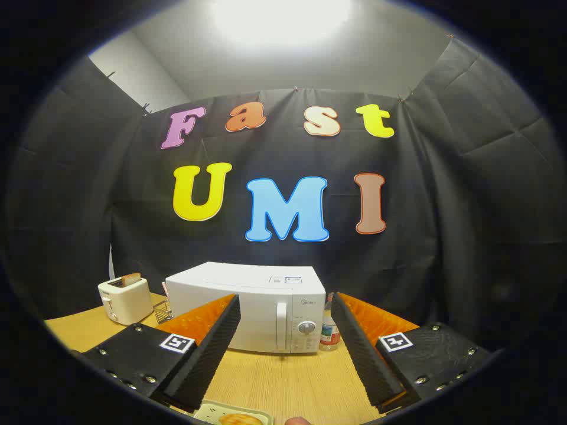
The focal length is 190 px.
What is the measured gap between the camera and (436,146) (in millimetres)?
654

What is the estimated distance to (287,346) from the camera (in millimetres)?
366

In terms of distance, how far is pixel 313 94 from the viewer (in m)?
0.890

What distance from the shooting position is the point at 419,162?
0.724m

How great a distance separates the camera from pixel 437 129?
0.625 meters

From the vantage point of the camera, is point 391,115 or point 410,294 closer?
point 410,294

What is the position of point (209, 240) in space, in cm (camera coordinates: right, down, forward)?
(-32.5, 13.9, 80.3)

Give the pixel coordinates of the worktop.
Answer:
[283,381]

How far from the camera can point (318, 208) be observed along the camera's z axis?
0.775 metres

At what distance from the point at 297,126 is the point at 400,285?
0.961m

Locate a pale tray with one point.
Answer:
[212, 411]

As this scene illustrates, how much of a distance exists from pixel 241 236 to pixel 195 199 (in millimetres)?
303

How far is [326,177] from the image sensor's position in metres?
0.793

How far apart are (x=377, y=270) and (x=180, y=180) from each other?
103.0 cm

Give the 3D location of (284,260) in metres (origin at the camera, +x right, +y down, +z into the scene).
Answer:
(0.003, 0.224, 0.764)

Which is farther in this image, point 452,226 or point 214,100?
point 214,100

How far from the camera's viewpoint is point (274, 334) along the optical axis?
1.188 feet

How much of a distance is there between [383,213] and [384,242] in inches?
5.66

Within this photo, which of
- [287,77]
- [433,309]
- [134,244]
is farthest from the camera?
[287,77]
